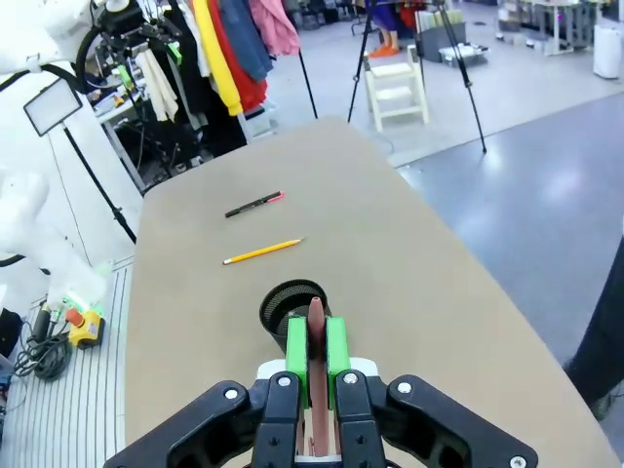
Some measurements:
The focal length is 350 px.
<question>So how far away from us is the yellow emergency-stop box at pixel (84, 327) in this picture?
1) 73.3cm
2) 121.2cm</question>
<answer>1</answer>
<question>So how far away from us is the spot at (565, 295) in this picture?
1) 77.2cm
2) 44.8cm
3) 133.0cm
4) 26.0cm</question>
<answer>3</answer>
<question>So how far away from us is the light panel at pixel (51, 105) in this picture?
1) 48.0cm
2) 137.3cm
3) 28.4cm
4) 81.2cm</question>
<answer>4</answer>
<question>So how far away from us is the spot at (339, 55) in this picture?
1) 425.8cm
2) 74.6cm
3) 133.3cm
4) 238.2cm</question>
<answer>1</answer>
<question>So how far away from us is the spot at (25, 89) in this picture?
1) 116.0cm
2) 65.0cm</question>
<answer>1</answer>
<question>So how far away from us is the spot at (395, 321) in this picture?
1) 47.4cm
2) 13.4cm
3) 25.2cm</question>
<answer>1</answer>
